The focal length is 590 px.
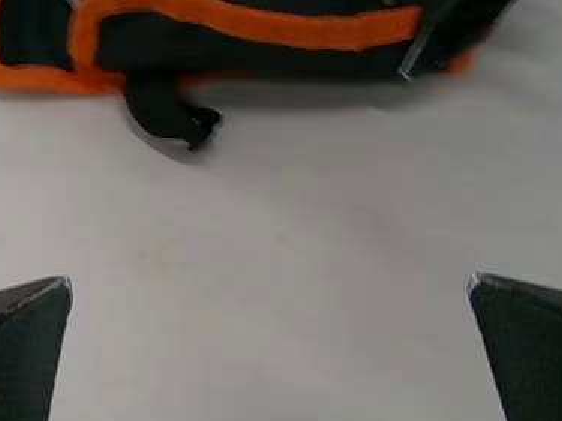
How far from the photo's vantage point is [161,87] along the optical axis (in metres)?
0.23

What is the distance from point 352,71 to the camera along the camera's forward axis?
0.753ft

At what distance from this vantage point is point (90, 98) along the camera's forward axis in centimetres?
23.6

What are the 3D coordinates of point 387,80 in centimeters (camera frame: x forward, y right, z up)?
(23.6, 4.1, 5.0)

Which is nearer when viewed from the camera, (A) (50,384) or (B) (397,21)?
(A) (50,384)

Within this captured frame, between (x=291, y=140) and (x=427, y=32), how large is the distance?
61mm

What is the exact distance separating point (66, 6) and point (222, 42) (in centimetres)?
8.3

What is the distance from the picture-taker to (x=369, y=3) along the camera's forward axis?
0.26 meters

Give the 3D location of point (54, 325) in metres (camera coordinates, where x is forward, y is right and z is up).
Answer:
(0.091, -0.036, -0.018)

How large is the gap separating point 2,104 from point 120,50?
0.182 ft

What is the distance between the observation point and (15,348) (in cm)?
7.3

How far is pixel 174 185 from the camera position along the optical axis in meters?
0.21

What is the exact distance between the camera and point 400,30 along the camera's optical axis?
0.22 metres

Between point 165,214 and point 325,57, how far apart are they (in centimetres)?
8.2

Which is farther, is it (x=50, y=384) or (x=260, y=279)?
(x=260, y=279)

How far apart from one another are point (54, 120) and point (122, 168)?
0.126 feet

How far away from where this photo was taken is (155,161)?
0.716 ft

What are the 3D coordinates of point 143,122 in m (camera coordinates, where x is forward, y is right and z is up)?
(0.222, -0.053, 0.034)

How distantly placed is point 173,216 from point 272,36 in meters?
0.07

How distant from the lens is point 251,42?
21.7 cm
